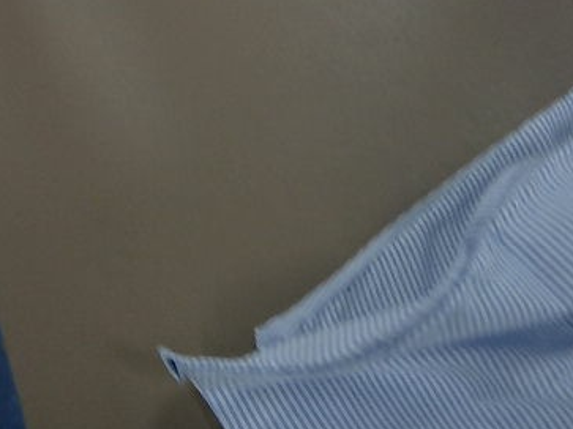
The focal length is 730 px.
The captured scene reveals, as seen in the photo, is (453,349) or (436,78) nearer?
(453,349)

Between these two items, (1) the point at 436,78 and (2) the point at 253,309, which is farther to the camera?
(1) the point at 436,78

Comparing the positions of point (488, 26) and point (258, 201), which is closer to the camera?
point (258, 201)

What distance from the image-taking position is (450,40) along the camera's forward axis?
324 millimetres

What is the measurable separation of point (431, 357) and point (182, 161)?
127 mm

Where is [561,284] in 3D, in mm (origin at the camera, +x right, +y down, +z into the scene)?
(102, 26, 273)

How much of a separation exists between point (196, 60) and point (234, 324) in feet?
0.399

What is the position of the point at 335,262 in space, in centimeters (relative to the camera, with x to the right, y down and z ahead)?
(1.9, 1.9, 28.5)

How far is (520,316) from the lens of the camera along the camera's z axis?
0.887 ft

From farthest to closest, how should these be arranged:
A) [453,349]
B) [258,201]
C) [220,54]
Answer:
[220,54] > [258,201] > [453,349]

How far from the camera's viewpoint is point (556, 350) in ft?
0.871

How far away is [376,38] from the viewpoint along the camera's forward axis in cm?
32.6

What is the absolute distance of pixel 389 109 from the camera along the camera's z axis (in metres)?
0.311

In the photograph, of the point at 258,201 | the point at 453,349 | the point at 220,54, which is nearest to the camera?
the point at 453,349

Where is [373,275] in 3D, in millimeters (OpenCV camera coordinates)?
(33, 23, 282)

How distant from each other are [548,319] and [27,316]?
19.4cm

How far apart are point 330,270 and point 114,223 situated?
8.8 centimetres

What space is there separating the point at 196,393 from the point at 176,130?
11.0 cm

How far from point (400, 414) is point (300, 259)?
0.223ft

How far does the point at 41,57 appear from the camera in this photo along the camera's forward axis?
0.330 m

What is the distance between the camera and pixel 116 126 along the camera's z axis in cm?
31.4

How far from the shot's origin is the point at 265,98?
316mm

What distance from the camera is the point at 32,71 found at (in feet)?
1.074
